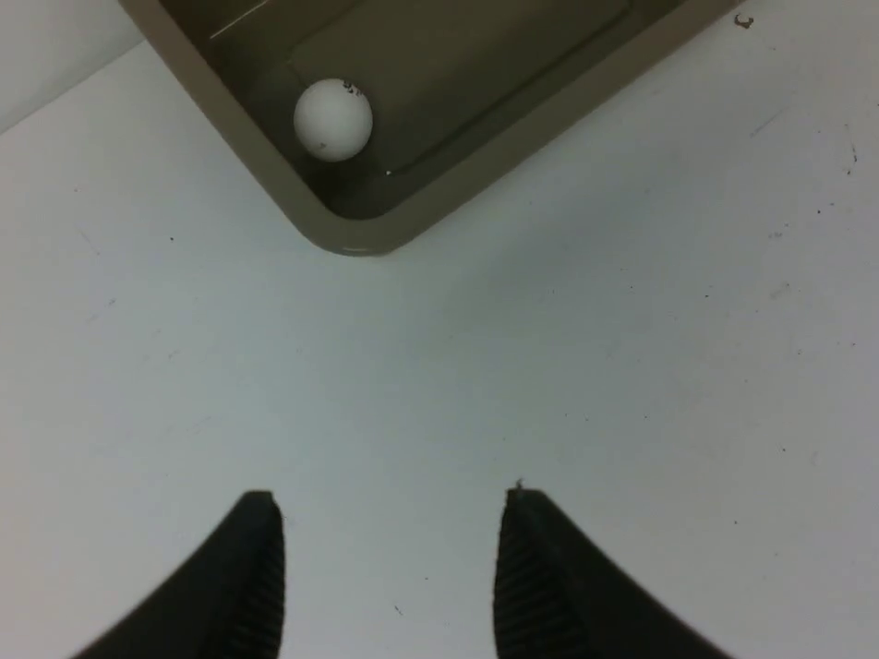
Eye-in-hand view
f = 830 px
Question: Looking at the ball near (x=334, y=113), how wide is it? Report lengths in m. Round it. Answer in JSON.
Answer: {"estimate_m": 0.04}

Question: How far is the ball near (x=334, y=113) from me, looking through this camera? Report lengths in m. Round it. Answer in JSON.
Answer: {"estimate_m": 0.41}

